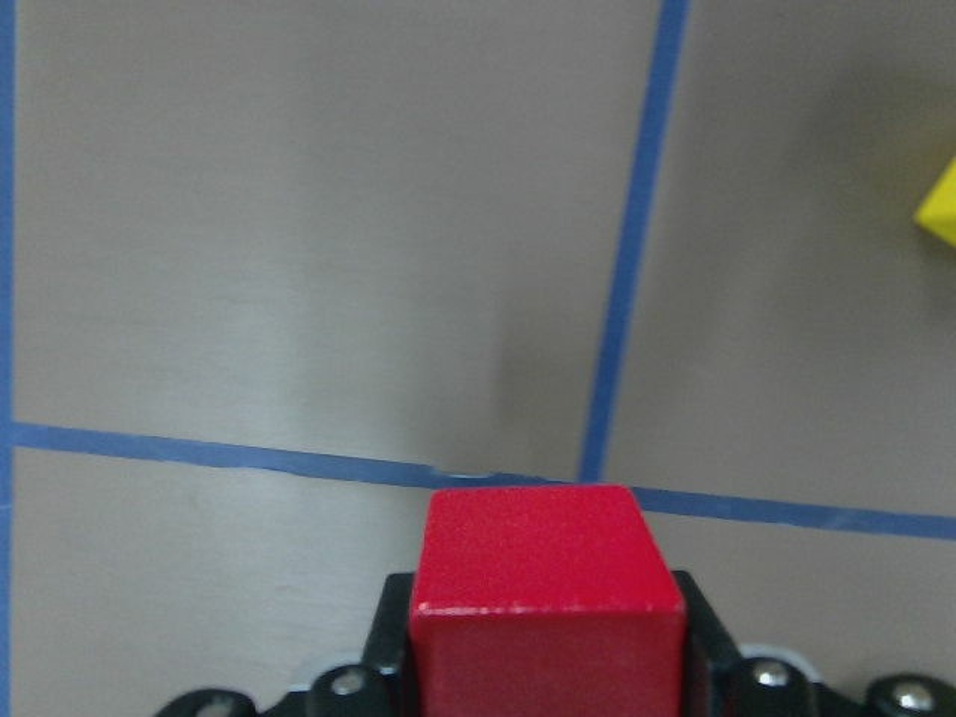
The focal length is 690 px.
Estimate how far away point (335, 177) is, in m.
0.270
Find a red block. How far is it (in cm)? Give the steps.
Position in the image: (548, 604)
Endpoints: (413, 601), (681, 601)
Size in pixels = 681 - 413 = 268 px
True size ~ 4.9 cm
Distance = focal length * true size / size in pixels = 690 * 4.9 / 268 = 12.6 cm
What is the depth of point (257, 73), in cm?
26.3
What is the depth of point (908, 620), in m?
0.299
